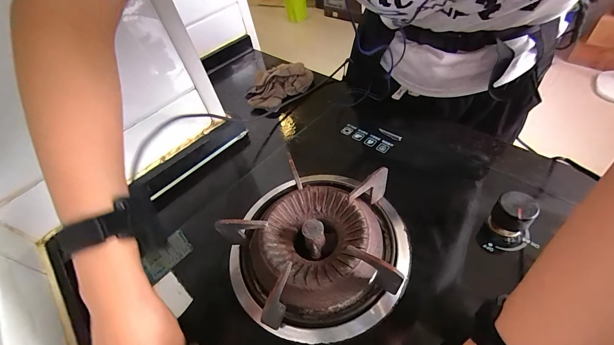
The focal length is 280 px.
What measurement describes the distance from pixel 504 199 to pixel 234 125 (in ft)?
1.373

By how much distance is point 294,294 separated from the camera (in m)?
0.298

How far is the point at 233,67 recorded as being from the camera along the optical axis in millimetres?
739

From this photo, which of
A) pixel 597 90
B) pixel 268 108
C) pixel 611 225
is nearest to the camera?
pixel 611 225

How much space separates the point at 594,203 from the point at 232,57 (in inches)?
29.44

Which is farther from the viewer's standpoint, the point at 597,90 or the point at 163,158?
the point at 597,90

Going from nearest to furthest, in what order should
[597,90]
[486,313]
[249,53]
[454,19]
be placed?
[486,313] → [454,19] → [249,53] → [597,90]

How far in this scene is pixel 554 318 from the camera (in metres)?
0.154

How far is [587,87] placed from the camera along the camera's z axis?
5.571ft

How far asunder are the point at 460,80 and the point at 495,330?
0.335 metres

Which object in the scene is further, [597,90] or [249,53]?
[597,90]

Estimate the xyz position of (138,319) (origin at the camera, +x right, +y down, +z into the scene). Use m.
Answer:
(-0.128, 0.112, 0.215)

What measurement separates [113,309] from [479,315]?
27.0 cm

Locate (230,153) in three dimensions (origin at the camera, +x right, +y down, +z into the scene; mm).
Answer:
(-141, -35, 519)

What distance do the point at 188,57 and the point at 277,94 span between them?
18.7cm

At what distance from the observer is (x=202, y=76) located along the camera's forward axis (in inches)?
17.21

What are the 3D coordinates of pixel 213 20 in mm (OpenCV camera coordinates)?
(-222, -361, 670)

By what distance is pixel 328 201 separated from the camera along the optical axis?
0.356 metres

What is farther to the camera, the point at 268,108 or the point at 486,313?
the point at 268,108

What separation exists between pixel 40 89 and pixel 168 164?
0.838 ft

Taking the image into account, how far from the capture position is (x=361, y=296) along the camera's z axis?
0.987ft

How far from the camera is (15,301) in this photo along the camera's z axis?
0.259 metres

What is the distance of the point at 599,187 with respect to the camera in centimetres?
14.9
